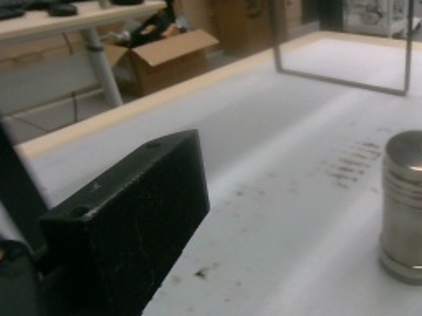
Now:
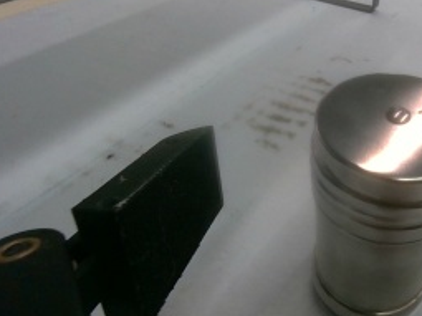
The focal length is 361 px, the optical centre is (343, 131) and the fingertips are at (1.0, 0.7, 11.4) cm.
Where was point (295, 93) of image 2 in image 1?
[354, 153]
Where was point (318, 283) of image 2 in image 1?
[384, 255]
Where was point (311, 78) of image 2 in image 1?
[364, 143]
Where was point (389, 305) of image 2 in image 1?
out of view
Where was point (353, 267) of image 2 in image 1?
[407, 229]
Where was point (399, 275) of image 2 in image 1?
out of view
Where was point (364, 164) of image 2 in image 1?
[411, 166]
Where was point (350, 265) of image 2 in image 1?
[405, 229]
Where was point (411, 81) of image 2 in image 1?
out of view
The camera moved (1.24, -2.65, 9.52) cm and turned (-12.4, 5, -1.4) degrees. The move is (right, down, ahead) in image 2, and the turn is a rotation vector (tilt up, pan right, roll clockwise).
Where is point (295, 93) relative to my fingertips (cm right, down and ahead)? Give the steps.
In image 1: (354, 153)
Lens distortion: small
Corrected for the turn = (354, 153) rotated by (12.4, -5, 1.4) degrees = (323, 74)
Shift in x = 323 − 295 = 28 px
Pixels from centre = 323 − 343 = -20 px
Depth = (focal length × move right − pixels from centre × move ahead) ÷ shift = (361 × 1.24 − (-20) × 9.52) ÷ 28 = (447.64 − (-190.4)) ÷ 28 = 638.04 ÷ 28 = 22.8 cm
Right of the camera = (x − centre x) × depth ÷ focal length = (295 − 343) × 22.8 ÷ 361 = -3.0 cm
Down from the camera = (y − centre y) × depth ÷ focal length = (93 − 131) × 22.8 ÷ 361 = -2.4 cm
From the fingertips = (right, down, depth) − fingertips = (-3.0, -2.4, 22.8) − (1.0, 0.7, 11.4) = (-4.0, -3.1, 11.4) cm
Between the fingers? no
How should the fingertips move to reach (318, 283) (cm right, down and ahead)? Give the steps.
In image 1: (384, 255)
Lens distortion: small
Corrected for the turn = (384, 255) rotated by (12.4, -5, 1.4) degrees = (349, 173)
Shift in y = 173 − 283 = -110 px
Pixels from centre = 173 − 131 = 42 px
Depth = (focal length × move down − pixels from centre × move ahead) ÷ shift = (361 × (-2.65) − 42 × 9.52) ÷ (-110) = (-956.65 − 399.84) ÷ (-110) = -1356.49 ÷ (-110) = 12.3 cm
Right of the camera = (x − centre x) × depth ÷ focal length = (318 − 343) × 12.3 ÷ 361 = -0.9 cm
Down from the camera = (y − centre y) × depth ÷ focal length = (283 − 131) × 12.3 ÷ 361 = 5.2 cm
From the fingertips = (right, down, depth) − fingertips = (-0.9, 5.2, 12.3) − (1.0, 0.7, 11.4) = (-1.9, 4.5, 0.9) cm
Between the fingers? no
